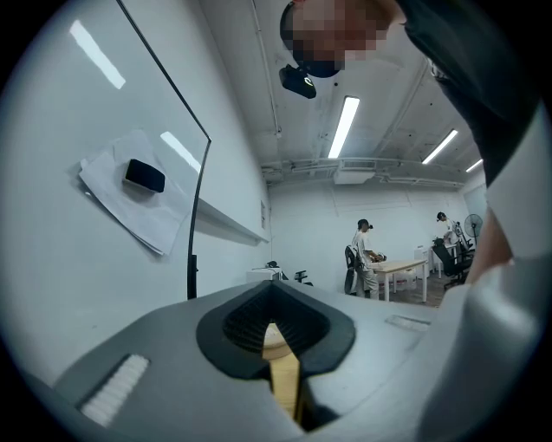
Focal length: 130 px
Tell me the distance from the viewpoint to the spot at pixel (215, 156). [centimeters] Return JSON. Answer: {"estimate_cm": 97.1}
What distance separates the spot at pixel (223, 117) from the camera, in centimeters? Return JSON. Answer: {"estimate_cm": 110.5}
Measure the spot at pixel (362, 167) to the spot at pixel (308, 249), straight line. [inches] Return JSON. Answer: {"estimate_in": 99.9}
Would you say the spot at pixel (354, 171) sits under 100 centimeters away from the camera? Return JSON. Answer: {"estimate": false}
